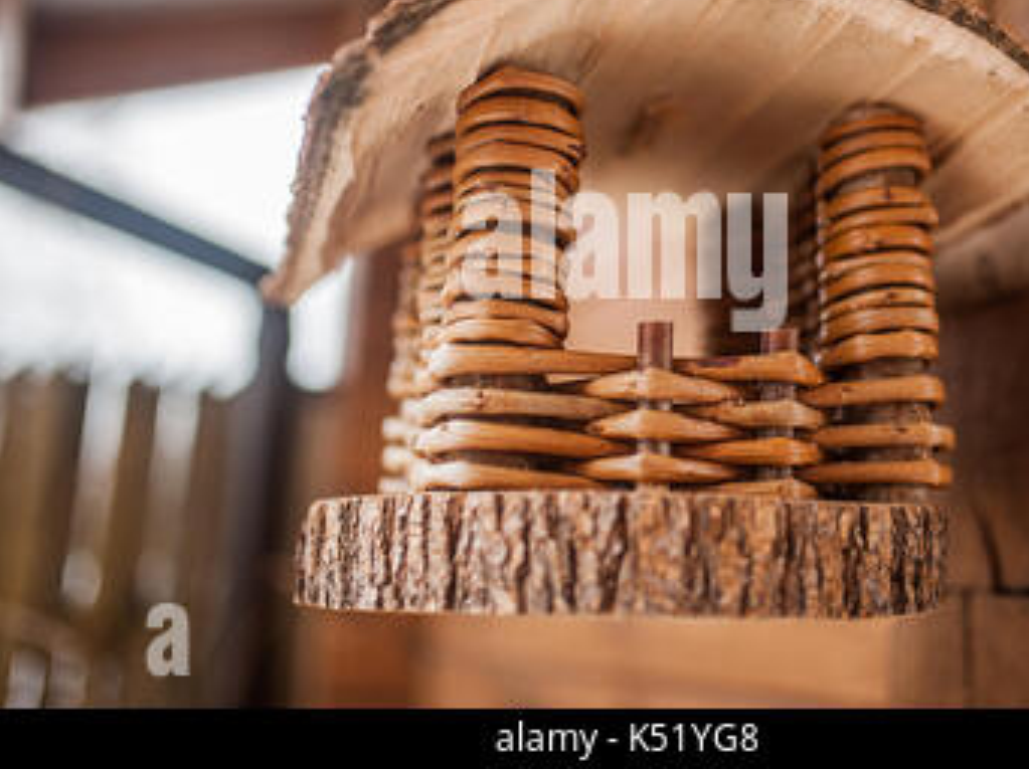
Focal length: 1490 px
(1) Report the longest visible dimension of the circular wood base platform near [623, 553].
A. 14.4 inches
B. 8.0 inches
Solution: B.
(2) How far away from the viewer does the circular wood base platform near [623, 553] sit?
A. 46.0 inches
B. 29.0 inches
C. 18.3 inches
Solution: C.
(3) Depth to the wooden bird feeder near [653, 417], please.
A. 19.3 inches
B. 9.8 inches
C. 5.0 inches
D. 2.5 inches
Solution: A.
